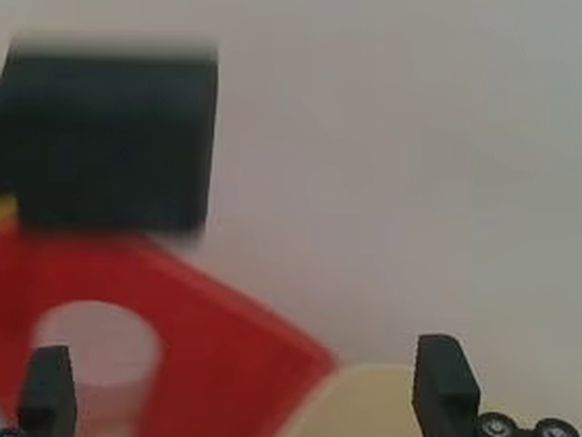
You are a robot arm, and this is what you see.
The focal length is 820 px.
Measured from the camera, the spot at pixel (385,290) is 0.449 m away.
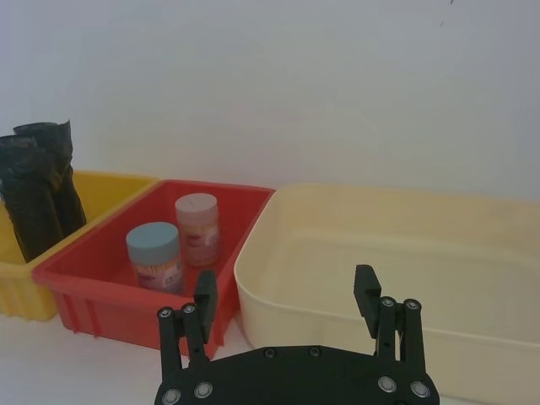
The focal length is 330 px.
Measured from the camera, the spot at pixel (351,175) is 0.503 m away.
